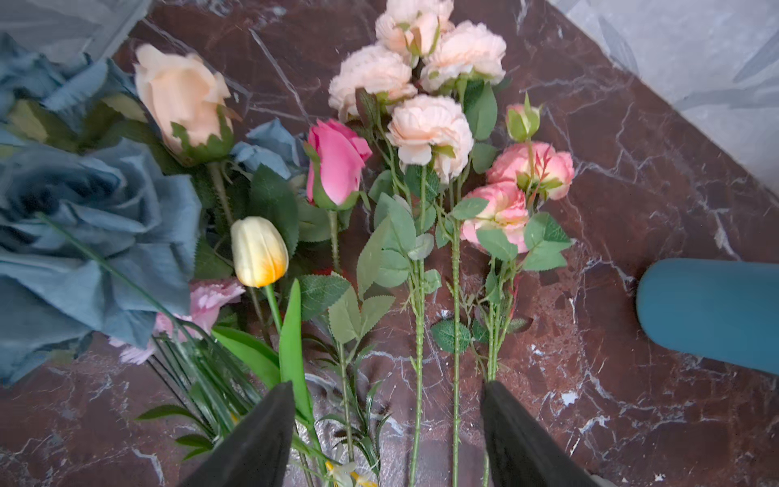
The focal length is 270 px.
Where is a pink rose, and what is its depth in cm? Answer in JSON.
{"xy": [342, 149], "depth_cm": 18.4}
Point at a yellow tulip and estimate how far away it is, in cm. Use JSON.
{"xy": [261, 257], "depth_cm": 17.5}
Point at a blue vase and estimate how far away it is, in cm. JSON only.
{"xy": [707, 305], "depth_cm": 26.1}
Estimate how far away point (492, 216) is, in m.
0.248
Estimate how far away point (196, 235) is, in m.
0.156
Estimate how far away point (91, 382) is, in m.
0.222
